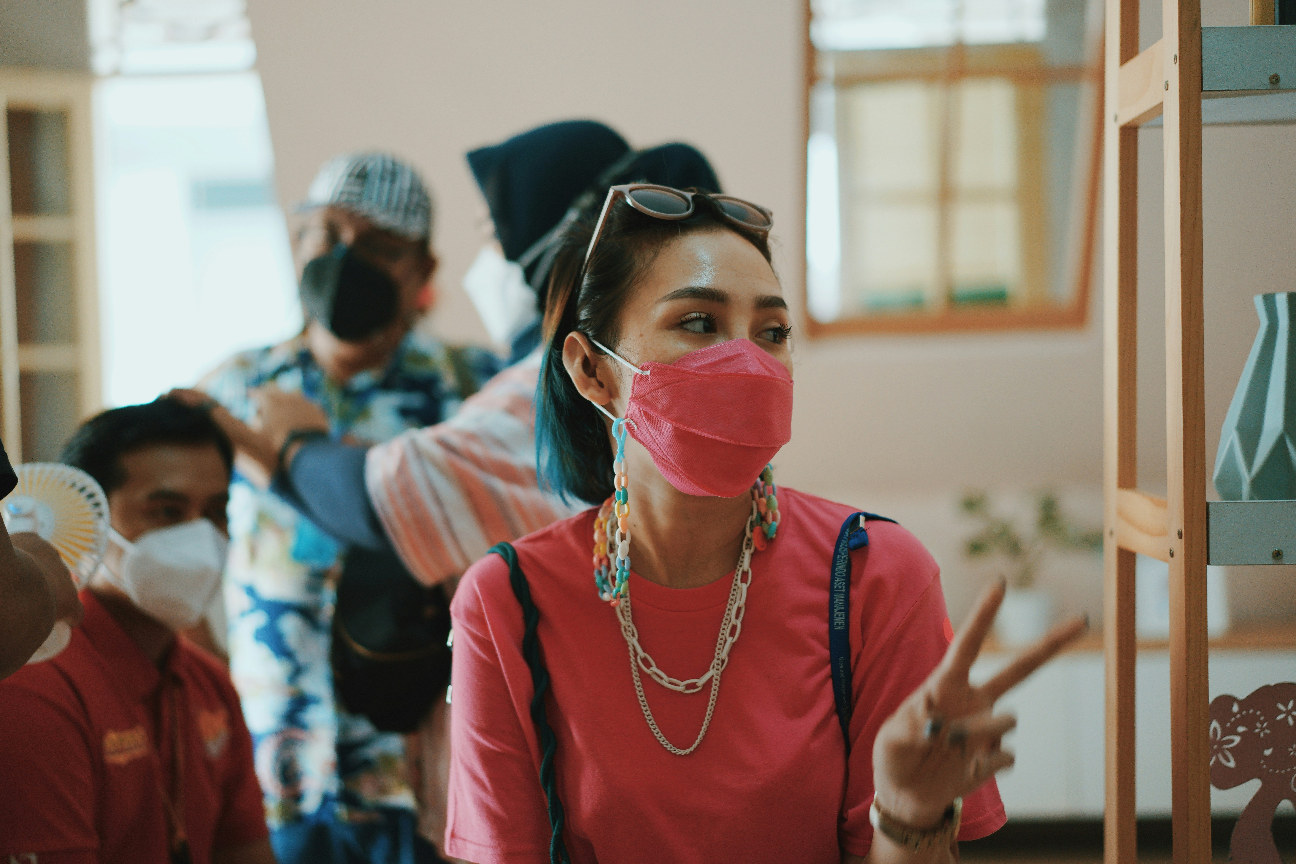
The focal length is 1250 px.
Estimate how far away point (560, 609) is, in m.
0.951
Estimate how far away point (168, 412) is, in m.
1.187
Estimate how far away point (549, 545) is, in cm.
98.7
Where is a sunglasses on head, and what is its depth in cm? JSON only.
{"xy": [679, 207], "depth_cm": 96.6}
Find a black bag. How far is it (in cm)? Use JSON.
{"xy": [388, 641], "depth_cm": 127.6}
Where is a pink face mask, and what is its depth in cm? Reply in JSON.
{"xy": [712, 415], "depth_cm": 91.6}
